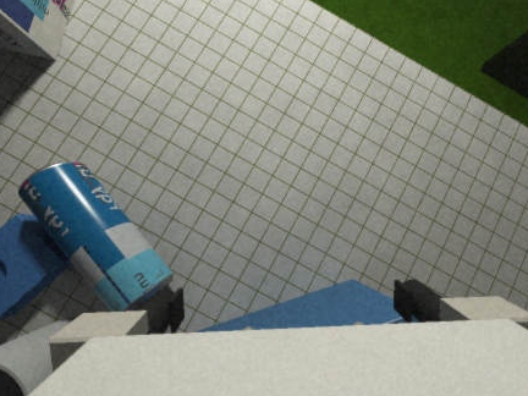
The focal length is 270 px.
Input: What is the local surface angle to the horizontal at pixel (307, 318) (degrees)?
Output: about 90 degrees
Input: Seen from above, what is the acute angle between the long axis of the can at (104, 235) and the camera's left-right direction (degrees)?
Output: about 51 degrees
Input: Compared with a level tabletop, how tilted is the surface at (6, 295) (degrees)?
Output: about 0 degrees
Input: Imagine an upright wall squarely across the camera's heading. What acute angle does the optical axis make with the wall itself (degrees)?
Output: about 7 degrees
